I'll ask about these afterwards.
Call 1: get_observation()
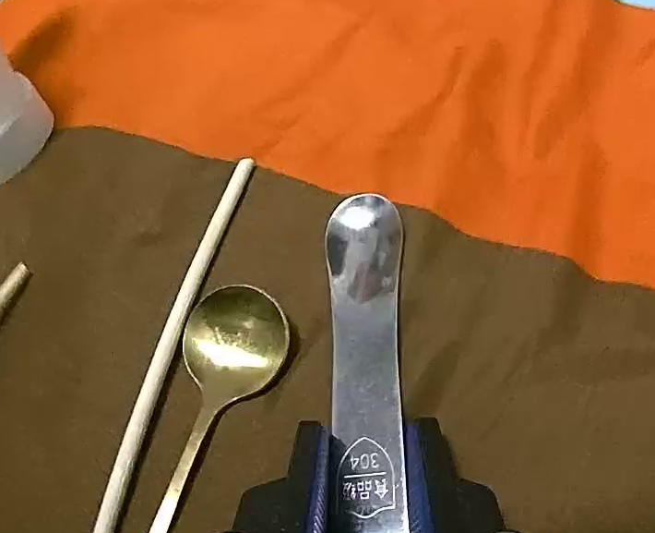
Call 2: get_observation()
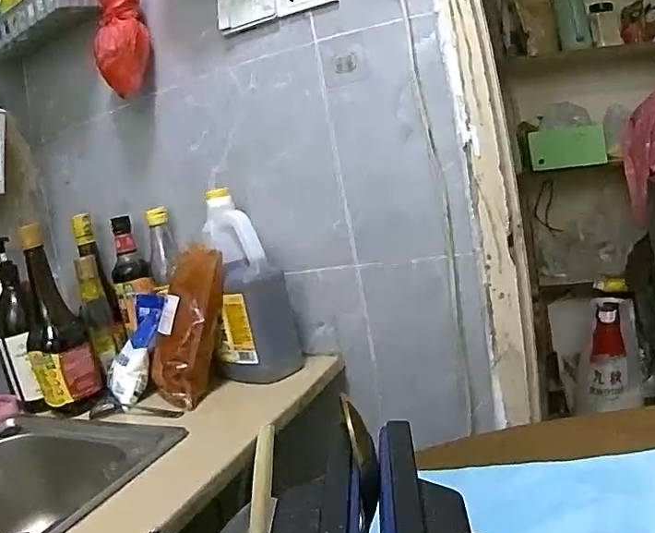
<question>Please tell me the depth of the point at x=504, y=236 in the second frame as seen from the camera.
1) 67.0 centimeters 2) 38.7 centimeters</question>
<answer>1</answer>
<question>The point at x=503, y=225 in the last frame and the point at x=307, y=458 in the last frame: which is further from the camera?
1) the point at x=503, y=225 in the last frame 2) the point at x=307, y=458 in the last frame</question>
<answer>2</answer>
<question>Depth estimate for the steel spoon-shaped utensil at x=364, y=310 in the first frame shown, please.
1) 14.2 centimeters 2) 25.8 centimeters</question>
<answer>1</answer>
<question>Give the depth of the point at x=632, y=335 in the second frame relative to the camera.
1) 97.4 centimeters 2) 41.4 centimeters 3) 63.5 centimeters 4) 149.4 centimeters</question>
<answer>4</answer>
